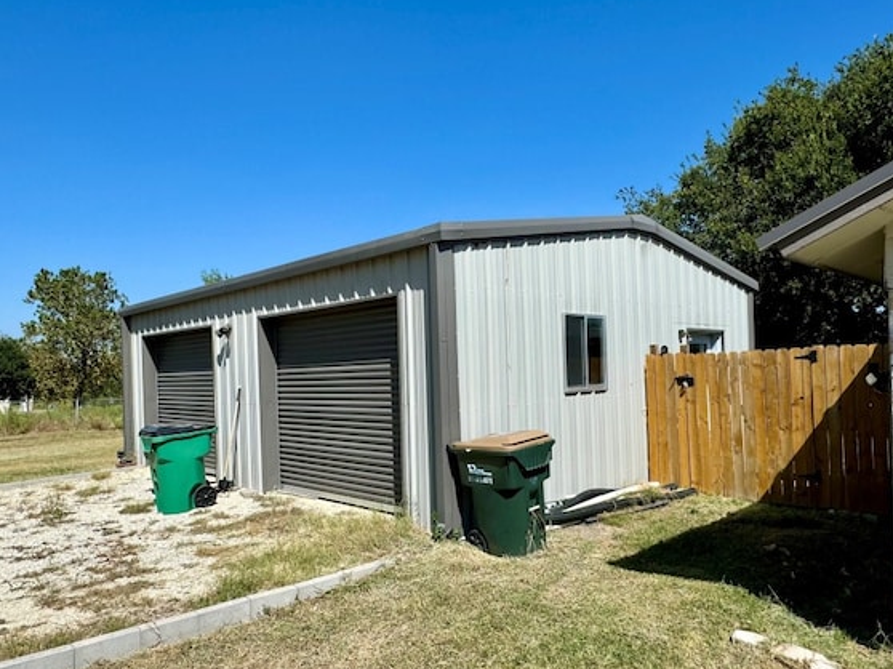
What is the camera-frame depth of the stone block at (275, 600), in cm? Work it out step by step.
Edges: (249, 610), (296, 596)
Actual size across the line of sight ≈ 37.1 cm
Size in the image = √((296 - 249)² + (610 - 596)²) = 49 px
Focal length ≈ 620 px
Depth = focal length × actual size / size in the image = 620 × 37.1 / 49 = 469.4 cm
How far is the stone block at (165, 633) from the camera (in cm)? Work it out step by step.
Edges: (141, 636), (196, 624)
Actual size across the line of sight ≈ 37.8 cm
Size in the image = √((196 - 141)² + (636 - 624)²) = 56 px
Depth = focal length × actual size / size in the image = 620 × 37.8 / 56 = 418.5 cm
